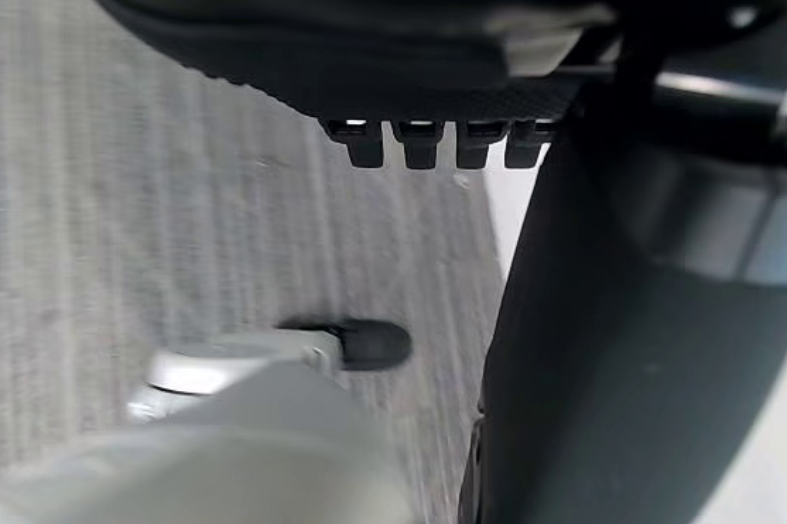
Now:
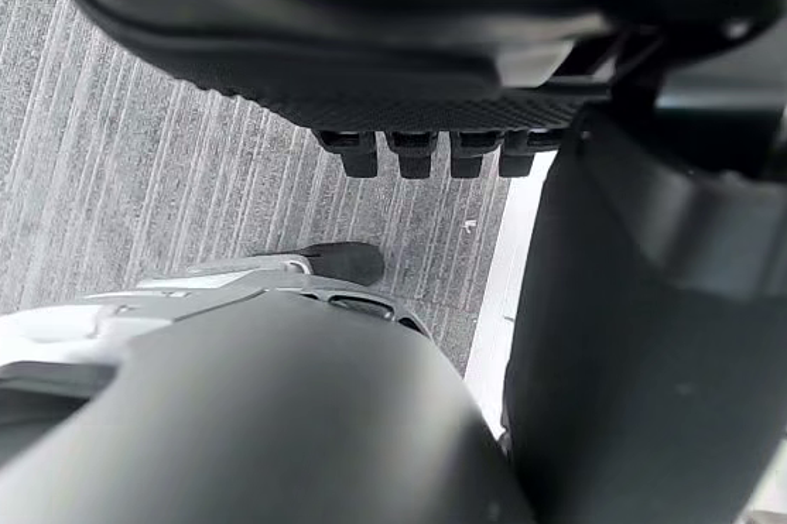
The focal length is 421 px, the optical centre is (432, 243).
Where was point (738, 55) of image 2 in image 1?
moved
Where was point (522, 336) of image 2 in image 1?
on the gripper
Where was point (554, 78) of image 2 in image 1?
on the gripper
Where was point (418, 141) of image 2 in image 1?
on the gripper
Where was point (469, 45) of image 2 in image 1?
on the gripper
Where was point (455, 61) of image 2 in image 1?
on the gripper
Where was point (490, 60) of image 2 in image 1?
on the gripper
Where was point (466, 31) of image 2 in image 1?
on the gripper
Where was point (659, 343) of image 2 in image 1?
on the gripper
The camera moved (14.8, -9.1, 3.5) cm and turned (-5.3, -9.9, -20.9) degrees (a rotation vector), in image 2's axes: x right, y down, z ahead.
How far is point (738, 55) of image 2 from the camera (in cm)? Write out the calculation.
Same point in image 1: it moved, so can't triangulate
Depth by eye: about 4.6 cm
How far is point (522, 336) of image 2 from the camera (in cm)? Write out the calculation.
Same point in image 1: it moves with the camera, so can't triangulate
Depth by eye: about 6.8 cm
